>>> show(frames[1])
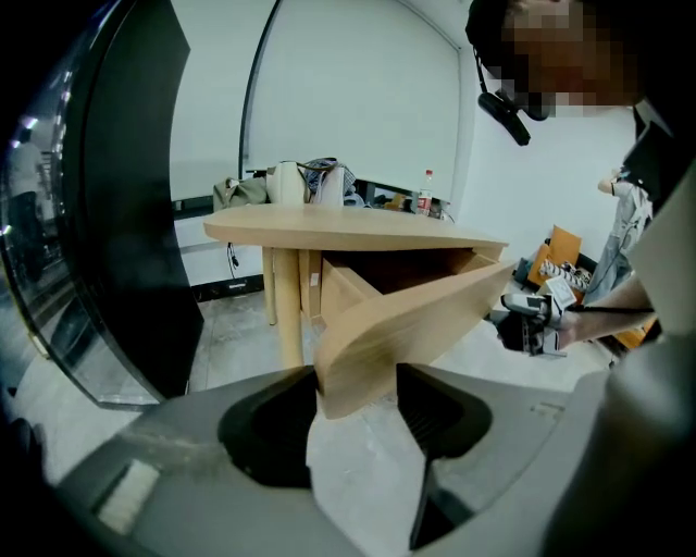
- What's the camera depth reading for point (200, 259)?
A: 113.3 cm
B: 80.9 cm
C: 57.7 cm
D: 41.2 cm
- C
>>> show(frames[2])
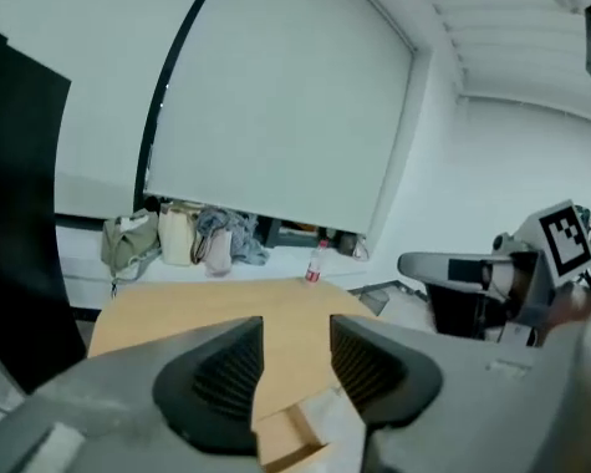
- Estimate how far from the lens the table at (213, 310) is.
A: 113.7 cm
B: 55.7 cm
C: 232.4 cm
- B
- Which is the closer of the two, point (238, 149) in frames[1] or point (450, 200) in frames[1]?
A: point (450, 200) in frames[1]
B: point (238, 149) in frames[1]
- B
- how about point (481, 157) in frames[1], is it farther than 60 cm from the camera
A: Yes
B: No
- A
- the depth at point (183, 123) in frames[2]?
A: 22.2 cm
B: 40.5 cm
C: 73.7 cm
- C
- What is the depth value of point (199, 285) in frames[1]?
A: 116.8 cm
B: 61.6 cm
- B
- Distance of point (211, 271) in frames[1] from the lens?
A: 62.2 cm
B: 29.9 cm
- A
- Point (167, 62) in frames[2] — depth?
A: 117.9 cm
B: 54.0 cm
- B
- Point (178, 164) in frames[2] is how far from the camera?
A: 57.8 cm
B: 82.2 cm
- B
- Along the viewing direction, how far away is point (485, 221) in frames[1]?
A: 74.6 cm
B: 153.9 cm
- B
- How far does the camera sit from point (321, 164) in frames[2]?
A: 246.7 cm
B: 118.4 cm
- B
